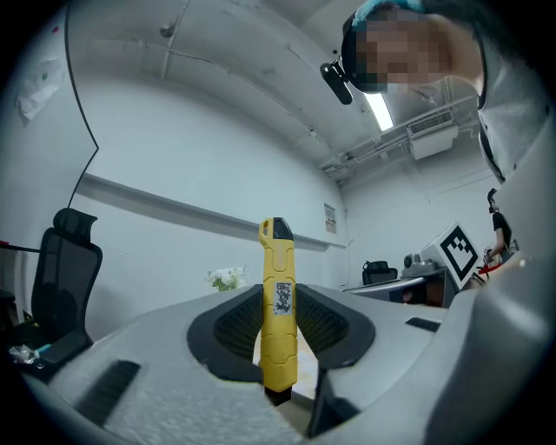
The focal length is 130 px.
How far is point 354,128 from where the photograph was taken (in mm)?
1835

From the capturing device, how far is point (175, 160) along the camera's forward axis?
37.29 inches

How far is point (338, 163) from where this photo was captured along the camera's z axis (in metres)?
2.466

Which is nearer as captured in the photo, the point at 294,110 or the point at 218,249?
the point at 218,249

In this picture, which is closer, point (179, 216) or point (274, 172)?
point (179, 216)

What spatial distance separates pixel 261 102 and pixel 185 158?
1.374 meters

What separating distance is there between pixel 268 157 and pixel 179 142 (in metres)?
1.101

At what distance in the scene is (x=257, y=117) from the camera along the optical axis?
172.8cm

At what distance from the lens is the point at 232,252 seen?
4.214 feet

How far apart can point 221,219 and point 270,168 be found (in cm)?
93.6

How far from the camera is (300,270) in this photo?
5.928 ft

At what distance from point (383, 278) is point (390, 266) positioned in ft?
2.365

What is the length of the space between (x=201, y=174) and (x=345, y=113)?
2292 millimetres

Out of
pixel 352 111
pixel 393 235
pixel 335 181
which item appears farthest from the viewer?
pixel 335 181

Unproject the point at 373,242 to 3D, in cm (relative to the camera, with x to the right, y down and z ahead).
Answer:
(187.5, 44.0, 220.1)

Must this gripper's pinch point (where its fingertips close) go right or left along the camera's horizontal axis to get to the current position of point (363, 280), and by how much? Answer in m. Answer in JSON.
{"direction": "right", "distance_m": 1.272}

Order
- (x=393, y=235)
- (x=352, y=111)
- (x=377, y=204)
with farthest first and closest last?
(x=377, y=204), (x=393, y=235), (x=352, y=111)

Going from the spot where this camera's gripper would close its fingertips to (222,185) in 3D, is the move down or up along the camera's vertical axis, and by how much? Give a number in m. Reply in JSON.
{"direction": "up", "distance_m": 0.397}

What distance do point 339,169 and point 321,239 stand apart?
5.628 feet

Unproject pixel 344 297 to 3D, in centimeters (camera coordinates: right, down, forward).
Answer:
(4.2, 4.8, 6.9)

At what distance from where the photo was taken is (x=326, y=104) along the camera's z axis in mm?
1562

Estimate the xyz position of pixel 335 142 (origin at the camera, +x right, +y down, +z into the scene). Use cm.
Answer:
(113.3, -151.2, 217.9)

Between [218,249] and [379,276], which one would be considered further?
[379,276]

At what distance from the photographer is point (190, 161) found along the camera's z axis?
1.043 m

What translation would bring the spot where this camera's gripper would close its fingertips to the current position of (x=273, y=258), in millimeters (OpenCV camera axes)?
(-11, -20, 1)

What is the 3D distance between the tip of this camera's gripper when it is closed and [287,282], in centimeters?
0.7

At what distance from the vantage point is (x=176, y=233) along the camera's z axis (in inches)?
38.94
